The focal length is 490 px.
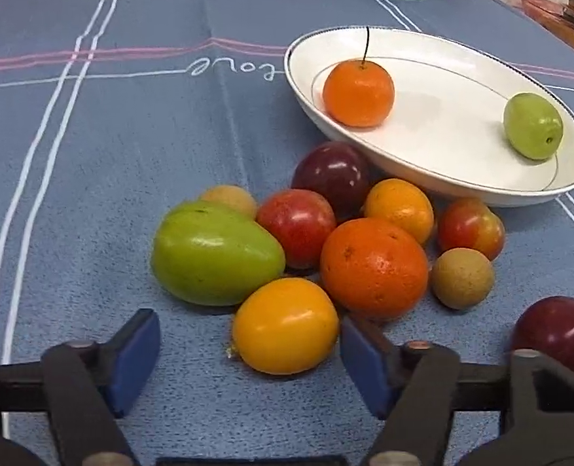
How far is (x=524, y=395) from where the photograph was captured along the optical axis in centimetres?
7.7

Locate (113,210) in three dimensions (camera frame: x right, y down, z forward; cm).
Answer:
(-7.5, -0.9, 20.3)

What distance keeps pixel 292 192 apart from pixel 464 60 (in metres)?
0.226

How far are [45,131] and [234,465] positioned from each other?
236 mm

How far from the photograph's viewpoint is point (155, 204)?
210 mm

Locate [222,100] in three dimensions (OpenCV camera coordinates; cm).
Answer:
(-3.8, -7.9, 28.2)

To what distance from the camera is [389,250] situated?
164mm

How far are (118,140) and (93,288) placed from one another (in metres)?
0.100

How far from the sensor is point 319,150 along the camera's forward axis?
0.206 meters

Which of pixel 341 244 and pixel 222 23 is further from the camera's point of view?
pixel 222 23

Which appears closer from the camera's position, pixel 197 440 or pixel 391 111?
pixel 197 440

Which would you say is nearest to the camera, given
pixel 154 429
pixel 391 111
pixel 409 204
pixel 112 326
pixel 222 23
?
pixel 154 429

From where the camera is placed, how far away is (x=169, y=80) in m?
0.297

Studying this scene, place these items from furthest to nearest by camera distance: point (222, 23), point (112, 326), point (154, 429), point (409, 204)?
point (222, 23) > point (409, 204) > point (112, 326) > point (154, 429)

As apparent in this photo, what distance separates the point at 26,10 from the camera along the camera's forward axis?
0.385 meters

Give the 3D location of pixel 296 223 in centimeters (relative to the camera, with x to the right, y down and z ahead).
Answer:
(0.3, -0.3, 18.1)

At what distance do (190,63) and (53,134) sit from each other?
0.117 m

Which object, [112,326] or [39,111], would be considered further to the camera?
[39,111]

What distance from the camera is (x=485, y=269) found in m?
0.179

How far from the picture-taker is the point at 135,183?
0.716 ft

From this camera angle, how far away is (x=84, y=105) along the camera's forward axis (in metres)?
0.265

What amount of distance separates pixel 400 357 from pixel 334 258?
65 millimetres

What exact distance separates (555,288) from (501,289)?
3.3 cm
